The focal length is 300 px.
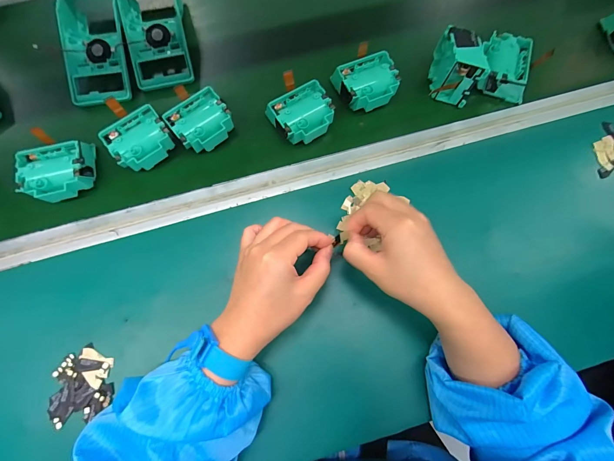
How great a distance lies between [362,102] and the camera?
40.1cm

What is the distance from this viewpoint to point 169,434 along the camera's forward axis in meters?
0.243

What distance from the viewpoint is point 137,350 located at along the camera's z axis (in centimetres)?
34.6

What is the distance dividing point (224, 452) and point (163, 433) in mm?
70

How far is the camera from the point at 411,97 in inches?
17.35

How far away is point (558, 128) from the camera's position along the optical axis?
41.6 centimetres

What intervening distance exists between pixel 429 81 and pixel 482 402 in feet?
1.337

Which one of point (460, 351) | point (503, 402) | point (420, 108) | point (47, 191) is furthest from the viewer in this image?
point (420, 108)

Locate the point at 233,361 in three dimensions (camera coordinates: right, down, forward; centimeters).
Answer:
(-6.6, 11.7, 27.1)

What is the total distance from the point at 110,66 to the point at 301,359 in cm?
48.2

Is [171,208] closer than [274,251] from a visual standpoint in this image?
No

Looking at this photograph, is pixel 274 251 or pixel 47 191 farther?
pixel 47 191

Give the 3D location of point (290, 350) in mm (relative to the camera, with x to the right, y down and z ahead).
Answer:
(-19, 142, 361)

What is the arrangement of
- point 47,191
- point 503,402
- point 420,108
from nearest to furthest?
point 503,402, point 47,191, point 420,108

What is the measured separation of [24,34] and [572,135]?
885 mm

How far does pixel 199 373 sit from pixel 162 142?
10.90 inches

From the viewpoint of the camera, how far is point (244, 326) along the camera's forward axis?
0.273 m

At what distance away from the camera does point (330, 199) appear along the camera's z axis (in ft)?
1.301

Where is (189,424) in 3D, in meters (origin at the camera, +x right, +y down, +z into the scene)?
(-0.096, 0.158, 0.247)

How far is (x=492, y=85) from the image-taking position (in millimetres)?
416

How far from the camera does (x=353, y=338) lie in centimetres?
37.3

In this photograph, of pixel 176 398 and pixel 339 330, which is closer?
pixel 176 398

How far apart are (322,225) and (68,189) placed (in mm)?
312
